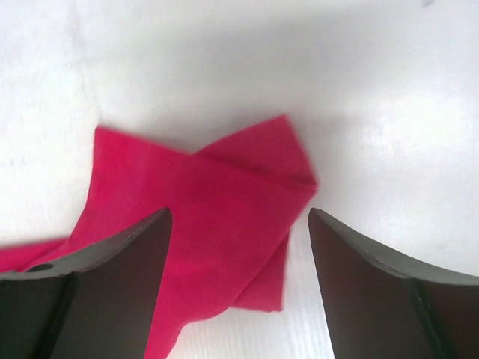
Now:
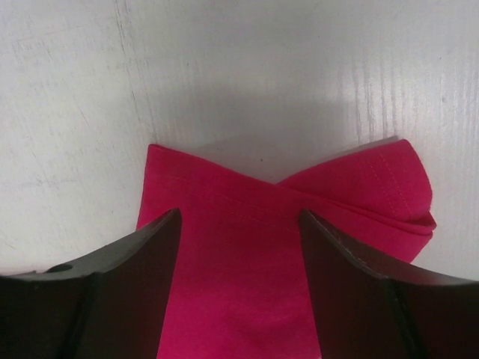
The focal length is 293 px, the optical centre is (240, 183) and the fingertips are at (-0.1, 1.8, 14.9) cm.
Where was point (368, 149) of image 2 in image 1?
[260, 123]
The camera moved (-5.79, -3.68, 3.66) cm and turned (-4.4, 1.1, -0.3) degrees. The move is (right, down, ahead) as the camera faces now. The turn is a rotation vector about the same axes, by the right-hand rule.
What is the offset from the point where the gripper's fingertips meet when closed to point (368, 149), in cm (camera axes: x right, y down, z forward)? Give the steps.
Same point in image 1: (260, 123)
Lens distortion: small
With the camera's turn undone = (260, 123) rotated by (4.4, -1.1, 0.3) degrees = (255, 99)
Disparity in x = 255 - 368 = -113 px
Pixels from centre = 255 - 240 = 15 px
Depth = (focal length * move right - pixels from centre * move ahead) / disparity = (293 * (-5.79) - 15 * 3.66) / (-113) = (-1696.47 - 54.9) / (-113) = -1751.37 / (-113) = 15.5 cm
Right of the camera = (x - centre x) * depth / focal length = (368 - 240) * 15.5 / 293 = 6.8 cm
Down from the camera = (y - centre y) * depth / focal length = (149 - 183) * 15.5 / 293 = -1.8 cm
Offset = (right, down, depth) - fingertips = (6.8, -1.8, 15.5) - (-0.1, 1.8, 14.9) = (6.9, -3.6, 0.6) cm
Is that point where the fingertips would close? no
